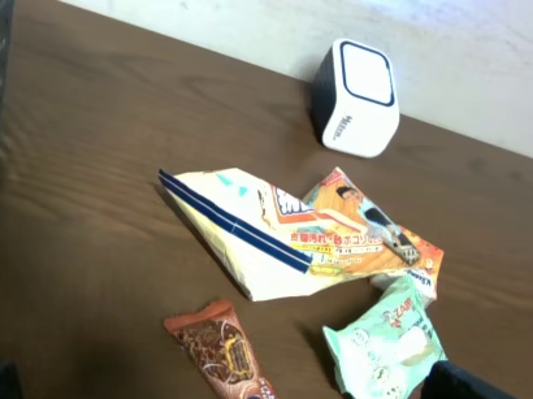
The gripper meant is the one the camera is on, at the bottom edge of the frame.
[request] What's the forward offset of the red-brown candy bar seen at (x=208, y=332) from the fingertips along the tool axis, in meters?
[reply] 0.147 meters
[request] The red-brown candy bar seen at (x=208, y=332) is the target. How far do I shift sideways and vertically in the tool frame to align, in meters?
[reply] Left by 0.006 meters; down by 0.104 meters
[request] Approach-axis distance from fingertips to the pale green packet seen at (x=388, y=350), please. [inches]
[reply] 6.3 inches
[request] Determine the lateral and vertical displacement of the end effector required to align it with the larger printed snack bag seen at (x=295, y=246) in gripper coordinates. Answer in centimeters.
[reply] Right by 5.6 centimeters; down by 6.9 centimeters
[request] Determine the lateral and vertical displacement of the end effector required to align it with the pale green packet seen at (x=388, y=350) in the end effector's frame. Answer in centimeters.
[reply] Right by 12.1 centimeters; down by 13.2 centimeters
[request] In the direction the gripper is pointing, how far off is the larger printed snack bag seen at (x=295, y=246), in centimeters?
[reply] 19.9 centimeters
